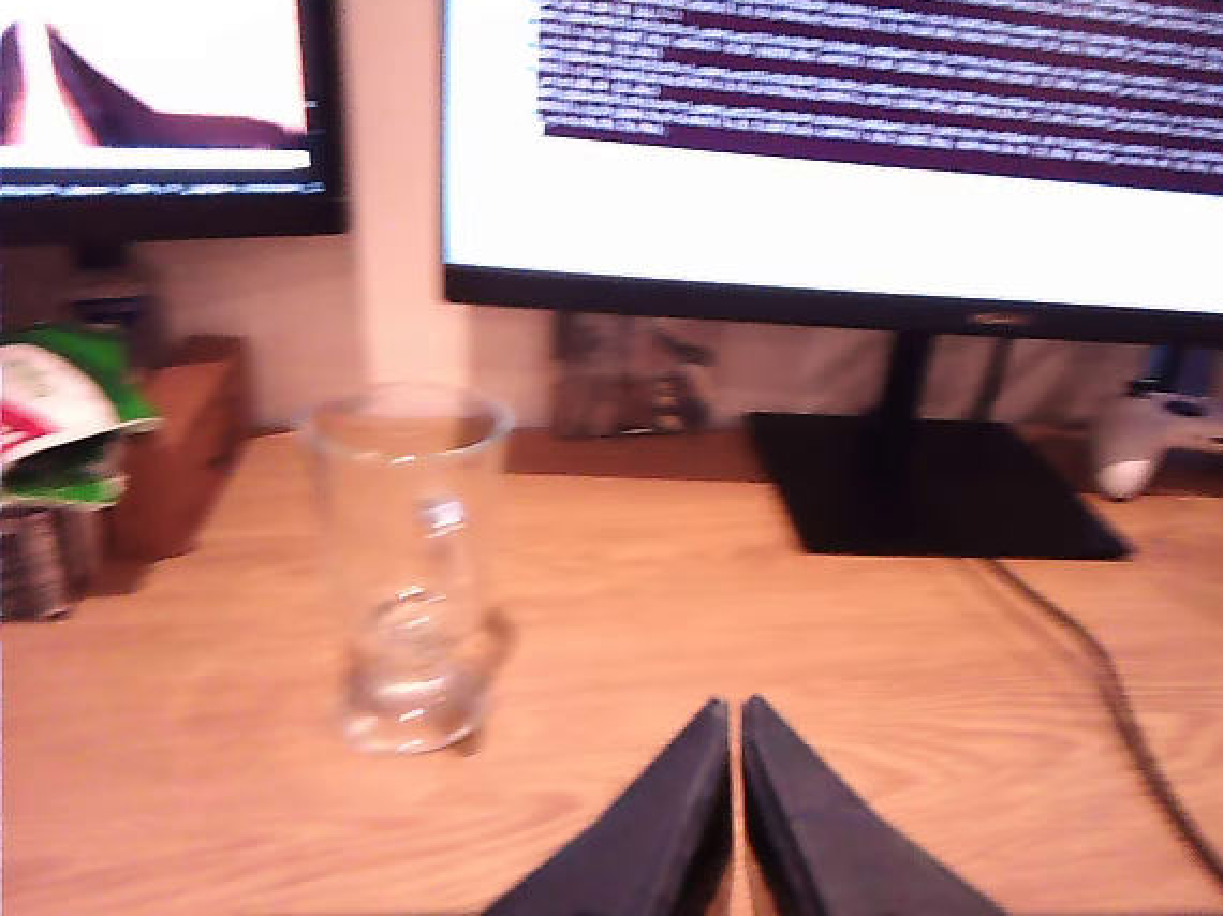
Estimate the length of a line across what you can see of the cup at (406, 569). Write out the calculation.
Actual size ≈ 12.6 cm
Opposite edges: (406, 385), (406, 751)
Size in the image = 751 − 385 = 366 px
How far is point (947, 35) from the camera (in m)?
0.432
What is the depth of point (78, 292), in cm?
51.2
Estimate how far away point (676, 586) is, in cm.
45.3
